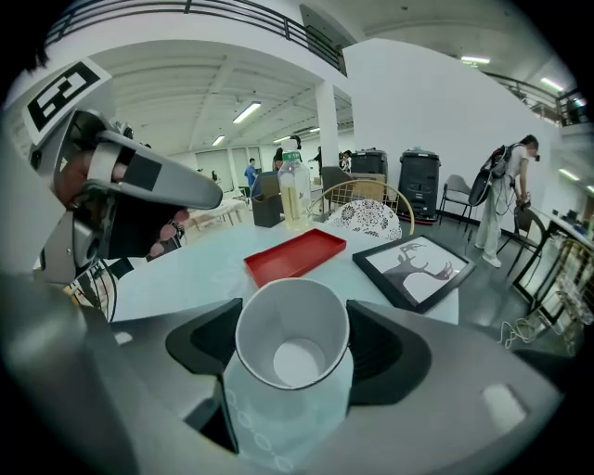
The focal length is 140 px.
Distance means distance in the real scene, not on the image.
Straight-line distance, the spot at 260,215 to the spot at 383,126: 3.0 m.
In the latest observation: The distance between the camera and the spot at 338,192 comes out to 1.4 m.
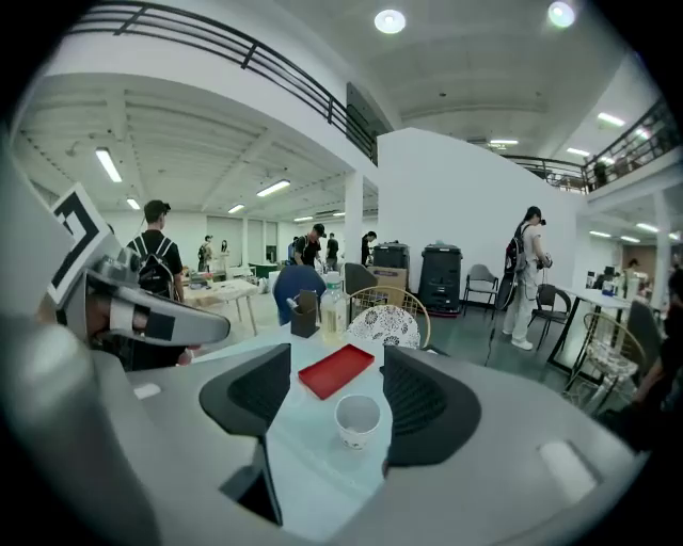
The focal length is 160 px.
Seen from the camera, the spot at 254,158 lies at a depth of 2.0 m.
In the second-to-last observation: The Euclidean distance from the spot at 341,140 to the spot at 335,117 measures 3.1 m.
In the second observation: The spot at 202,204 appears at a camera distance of 4.2 m.
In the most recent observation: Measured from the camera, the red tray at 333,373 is 0.4 m away.
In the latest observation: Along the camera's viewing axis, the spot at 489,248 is 2.1 m out.
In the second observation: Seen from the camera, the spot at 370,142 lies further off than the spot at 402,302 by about 0.9 m.
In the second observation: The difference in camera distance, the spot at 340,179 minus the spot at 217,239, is -1.6 m.
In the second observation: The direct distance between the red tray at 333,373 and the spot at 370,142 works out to 4.4 m.
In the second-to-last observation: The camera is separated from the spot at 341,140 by 4.5 m.
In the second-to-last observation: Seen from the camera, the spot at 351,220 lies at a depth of 0.7 m.
